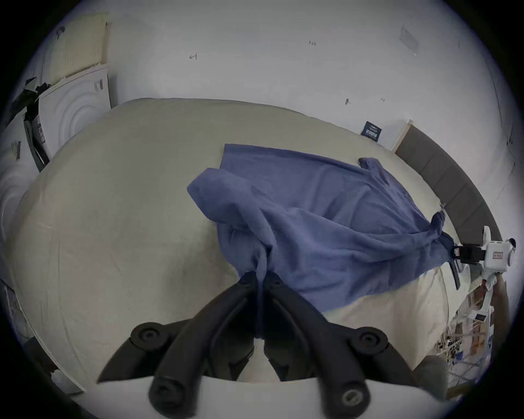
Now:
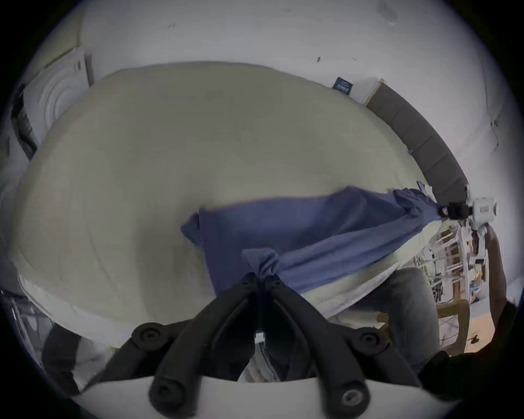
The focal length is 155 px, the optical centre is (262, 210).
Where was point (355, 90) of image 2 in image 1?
[384, 136]
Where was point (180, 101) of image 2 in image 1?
[175, 158]
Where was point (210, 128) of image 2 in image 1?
[199, 213]
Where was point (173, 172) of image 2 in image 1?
[139, 286]
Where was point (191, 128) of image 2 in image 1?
[174, 209]
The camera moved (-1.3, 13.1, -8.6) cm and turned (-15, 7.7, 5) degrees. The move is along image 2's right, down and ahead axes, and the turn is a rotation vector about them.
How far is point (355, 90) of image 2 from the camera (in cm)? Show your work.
Match in image 1: (384, 136)
Lens distortion: too large to triangulate
Estimated depth ~ 90.3 cm
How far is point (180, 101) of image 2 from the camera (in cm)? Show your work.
Match in image 1: (175, 158)
Lens distortion: too large to triangulate
Estimated depth ~ 31.1 cm
